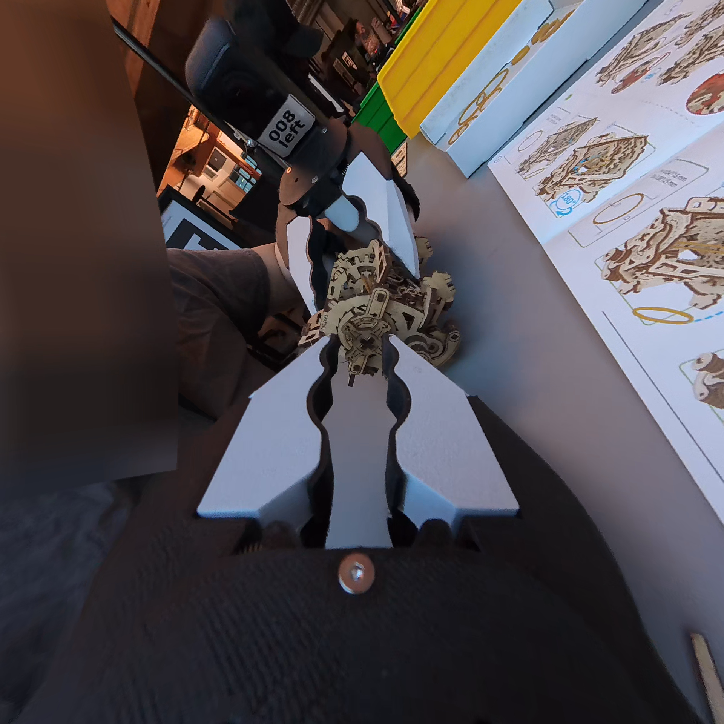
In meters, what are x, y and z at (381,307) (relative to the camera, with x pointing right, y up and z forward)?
(0.009, 0.026, 0.147)

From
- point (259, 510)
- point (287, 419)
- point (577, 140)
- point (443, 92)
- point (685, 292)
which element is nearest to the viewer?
point (259, 510)

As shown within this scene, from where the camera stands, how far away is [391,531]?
15.4cm

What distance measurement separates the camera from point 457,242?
9.81 inches

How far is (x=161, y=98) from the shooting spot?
171.19 inches

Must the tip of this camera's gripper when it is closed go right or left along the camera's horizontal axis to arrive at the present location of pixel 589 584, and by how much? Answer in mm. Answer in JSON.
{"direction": "right", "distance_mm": 41}

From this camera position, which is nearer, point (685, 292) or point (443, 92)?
point (685, 292)

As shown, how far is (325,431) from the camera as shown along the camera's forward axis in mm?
83

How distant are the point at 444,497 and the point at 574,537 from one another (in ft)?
0.08

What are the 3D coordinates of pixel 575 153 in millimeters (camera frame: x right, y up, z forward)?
(128, 125, 182)

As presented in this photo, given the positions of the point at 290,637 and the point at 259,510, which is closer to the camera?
the point at 290,637

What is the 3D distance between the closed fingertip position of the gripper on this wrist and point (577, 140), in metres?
0.19

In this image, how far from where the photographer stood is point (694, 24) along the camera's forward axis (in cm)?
16.8

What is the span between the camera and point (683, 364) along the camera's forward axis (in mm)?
98

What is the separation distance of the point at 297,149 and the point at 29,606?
14.19 inches

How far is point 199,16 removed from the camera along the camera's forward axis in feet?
13.43

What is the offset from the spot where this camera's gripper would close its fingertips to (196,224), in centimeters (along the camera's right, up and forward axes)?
(-43.8, 35.2, 65.4)

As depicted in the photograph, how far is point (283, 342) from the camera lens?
2.55m

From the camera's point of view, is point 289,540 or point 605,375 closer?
point 289,540

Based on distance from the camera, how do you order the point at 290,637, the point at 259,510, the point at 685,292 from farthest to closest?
1. the point at 685,292
2. the point at 259,510
3. the point at 290,637

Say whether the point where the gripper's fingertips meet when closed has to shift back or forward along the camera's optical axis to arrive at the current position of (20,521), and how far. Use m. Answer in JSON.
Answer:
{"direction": "forward", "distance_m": 0.051}

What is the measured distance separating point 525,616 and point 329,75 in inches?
203.88

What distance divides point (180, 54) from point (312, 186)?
6.20 metres

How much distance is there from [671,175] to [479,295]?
0.09 metres

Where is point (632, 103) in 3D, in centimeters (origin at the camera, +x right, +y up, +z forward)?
(14.9, 14.3, 16.8)

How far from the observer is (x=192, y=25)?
4095mm

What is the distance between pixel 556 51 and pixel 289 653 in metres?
0.37
